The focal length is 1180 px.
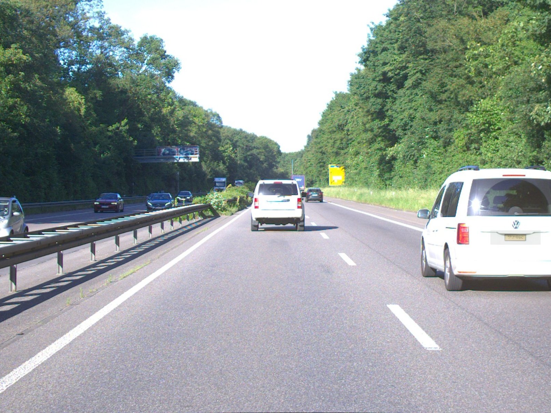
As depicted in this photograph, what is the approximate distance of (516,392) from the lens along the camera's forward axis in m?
8.92

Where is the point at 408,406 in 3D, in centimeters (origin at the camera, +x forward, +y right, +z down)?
(822, 93, 139)

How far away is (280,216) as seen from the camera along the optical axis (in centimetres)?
3862

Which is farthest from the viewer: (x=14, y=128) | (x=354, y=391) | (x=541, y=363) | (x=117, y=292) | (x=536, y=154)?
(x=14, y=128)

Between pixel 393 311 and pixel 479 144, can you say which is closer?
pixel 393 311

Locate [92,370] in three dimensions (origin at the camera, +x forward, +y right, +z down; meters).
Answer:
(9.89, -1.53, 1.36)

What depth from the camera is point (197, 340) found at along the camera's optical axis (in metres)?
11.8

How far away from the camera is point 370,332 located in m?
12.6

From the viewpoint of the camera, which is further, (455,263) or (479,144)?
(479,144)

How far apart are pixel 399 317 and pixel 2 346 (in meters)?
4.88

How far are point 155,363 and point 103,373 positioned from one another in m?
0.64

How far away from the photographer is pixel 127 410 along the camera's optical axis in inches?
319

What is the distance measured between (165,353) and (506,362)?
121 inches

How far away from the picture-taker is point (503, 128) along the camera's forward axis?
214 feet

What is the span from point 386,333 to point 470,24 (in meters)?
69.0

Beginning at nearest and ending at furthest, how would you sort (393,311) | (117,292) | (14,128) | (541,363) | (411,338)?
(541,363)
(411,338)
(393,311)
(117,292)
(14,128)

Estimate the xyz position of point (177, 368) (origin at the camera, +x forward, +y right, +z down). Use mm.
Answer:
(10180, -847, 1384)

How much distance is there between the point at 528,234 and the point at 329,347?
16.9 ft

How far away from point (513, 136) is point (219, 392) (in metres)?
54.3

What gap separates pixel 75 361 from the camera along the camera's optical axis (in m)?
10.4

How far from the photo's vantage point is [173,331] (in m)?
12.5

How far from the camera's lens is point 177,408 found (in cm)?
825

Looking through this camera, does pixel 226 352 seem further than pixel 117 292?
No
